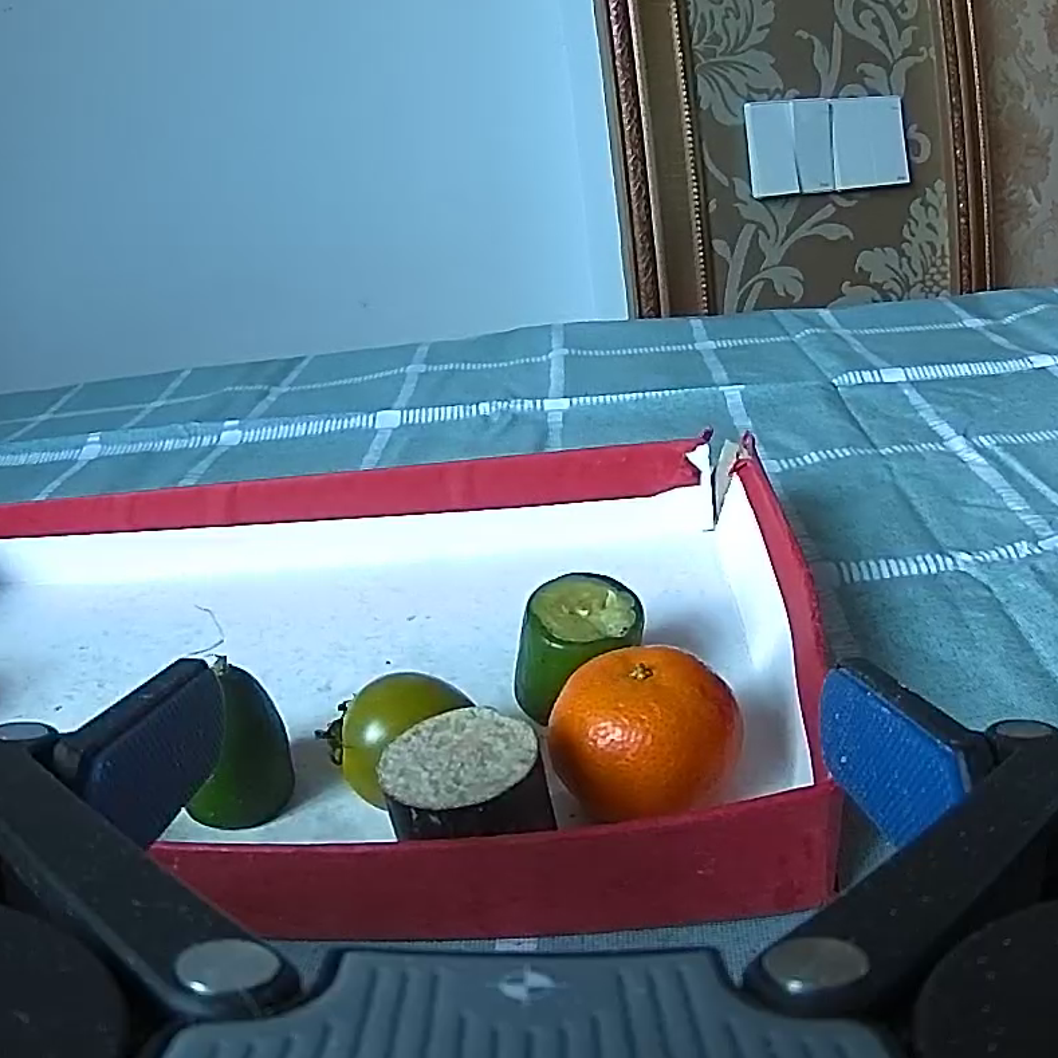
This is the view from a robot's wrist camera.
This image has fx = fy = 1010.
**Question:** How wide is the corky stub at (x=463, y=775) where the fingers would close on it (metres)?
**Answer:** Around 0.034 m across.

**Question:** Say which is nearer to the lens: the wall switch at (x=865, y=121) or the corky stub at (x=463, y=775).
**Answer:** It looks like the corky stub is nearer.

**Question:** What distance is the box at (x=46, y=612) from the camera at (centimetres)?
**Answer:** Estimated at 34.2 cm.

